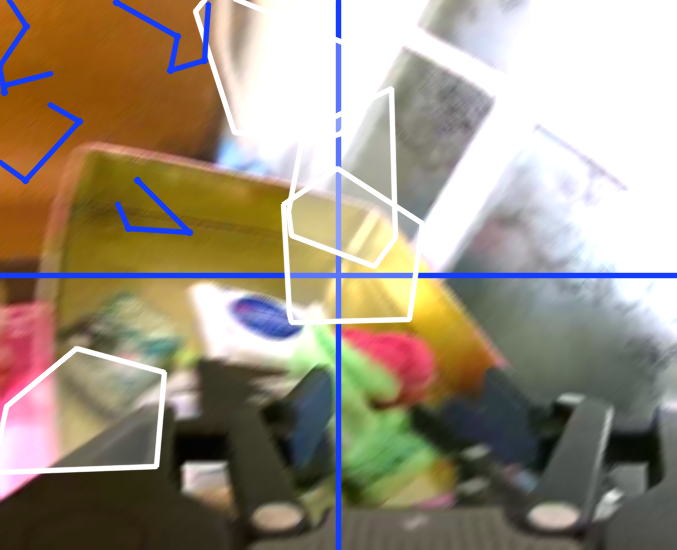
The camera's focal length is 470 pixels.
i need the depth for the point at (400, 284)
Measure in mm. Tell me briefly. Estimated at 446 mm.
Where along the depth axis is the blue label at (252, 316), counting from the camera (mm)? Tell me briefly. About 345 mm from the camera.
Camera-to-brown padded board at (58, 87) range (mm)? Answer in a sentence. The depth is 320 mm.
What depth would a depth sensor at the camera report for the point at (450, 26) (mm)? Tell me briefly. Around 440 mm.
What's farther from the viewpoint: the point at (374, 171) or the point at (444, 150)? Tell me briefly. The point at (374, 171), I'd say.
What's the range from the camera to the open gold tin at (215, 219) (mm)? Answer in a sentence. I'd estimate 416 mm.
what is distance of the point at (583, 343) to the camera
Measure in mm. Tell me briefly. 366 mm or so.
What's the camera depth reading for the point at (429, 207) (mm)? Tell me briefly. Depth: 479 mm.
